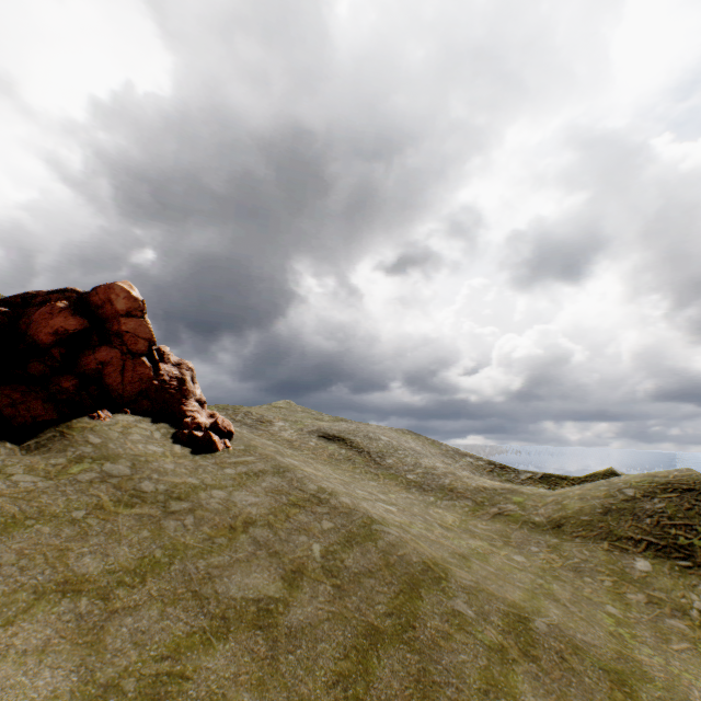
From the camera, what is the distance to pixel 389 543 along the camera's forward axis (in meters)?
15.1

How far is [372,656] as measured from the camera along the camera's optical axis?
396 inches

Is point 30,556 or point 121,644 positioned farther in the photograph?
point 30,556

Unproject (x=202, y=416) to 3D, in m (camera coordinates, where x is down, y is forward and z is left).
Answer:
(4.27, 22.58, 9.56)

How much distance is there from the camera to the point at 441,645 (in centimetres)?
1088

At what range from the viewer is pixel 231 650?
9.27 meters

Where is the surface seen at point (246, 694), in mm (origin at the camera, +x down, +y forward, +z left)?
(8170, 8312, 2455)

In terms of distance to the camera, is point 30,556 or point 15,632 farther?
point 30,556

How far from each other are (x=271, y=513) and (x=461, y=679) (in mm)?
8946

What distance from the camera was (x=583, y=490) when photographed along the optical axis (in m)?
29.3

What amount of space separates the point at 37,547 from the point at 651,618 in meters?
24.9

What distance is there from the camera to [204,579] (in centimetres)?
1116

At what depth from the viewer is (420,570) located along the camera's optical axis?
14.0m

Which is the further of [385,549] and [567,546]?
[567,546]

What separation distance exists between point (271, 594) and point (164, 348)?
776 inches

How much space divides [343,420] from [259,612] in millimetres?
60712

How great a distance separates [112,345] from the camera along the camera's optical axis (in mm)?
20844

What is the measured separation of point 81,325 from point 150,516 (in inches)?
520

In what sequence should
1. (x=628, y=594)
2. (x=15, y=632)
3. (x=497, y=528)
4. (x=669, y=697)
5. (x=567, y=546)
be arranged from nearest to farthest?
1. (x=15, y=632)
2. (x=669, y=697)
3. (x=628, y=594)
4. (x=567, y=546)
5. (x=497, y=528)

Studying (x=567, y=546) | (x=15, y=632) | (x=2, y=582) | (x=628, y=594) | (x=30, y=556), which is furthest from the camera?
(x=567, y=546)

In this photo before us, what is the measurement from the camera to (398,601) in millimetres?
12164

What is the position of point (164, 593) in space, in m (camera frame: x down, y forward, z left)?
(7.14, 10.32, 5.47)

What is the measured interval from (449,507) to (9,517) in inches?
1074
